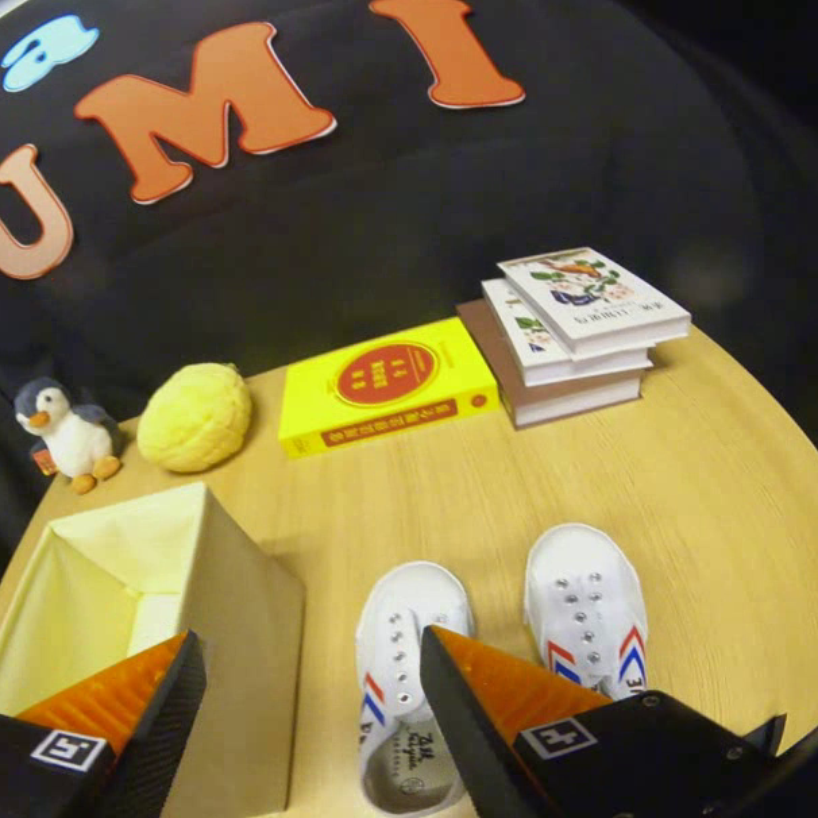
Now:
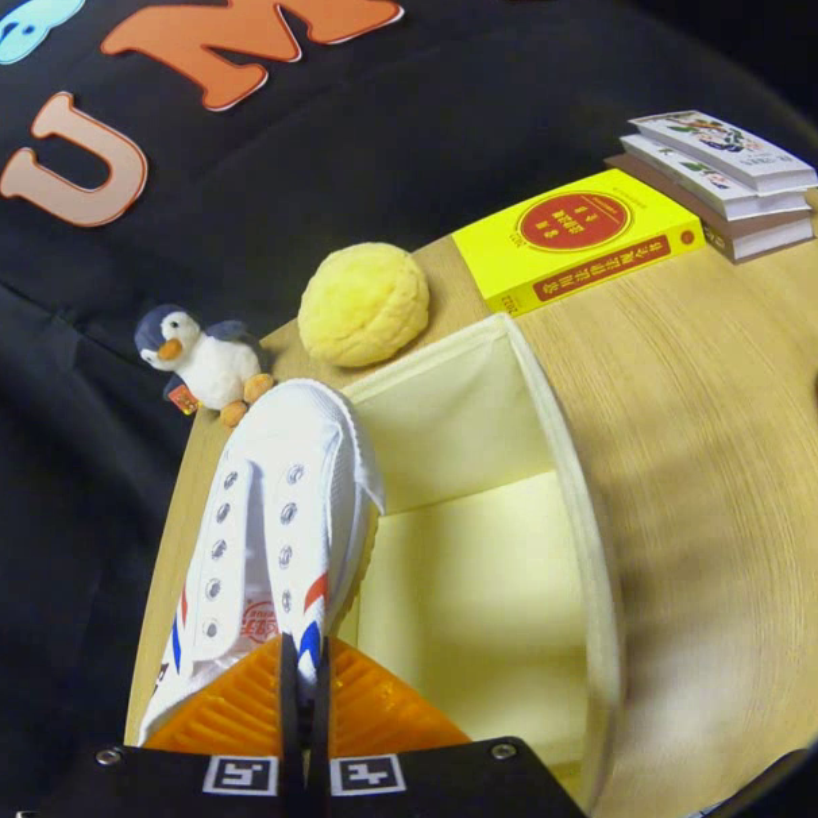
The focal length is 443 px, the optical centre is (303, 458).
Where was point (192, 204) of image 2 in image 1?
[101, 284]
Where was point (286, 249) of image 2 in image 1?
[176, 334]
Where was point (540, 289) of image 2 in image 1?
[327, 437]
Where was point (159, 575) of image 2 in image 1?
out of view
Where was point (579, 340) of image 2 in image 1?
[339, 487]
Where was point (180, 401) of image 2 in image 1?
[41, 462]
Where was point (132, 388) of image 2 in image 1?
[12, 432]
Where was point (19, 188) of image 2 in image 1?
out of view
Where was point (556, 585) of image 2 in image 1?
hidden
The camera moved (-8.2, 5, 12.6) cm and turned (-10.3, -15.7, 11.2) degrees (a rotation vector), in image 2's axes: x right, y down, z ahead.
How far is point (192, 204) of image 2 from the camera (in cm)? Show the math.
In image 1: (101, 284)
Lens distortion: too large to triangulate
Depth by eye ≈ 67.6 cm
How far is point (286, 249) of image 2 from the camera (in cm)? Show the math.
In image 1: (176, 334)
Lens distortion: too large to triangulate
Depth by eye ≈ 75.1 cm
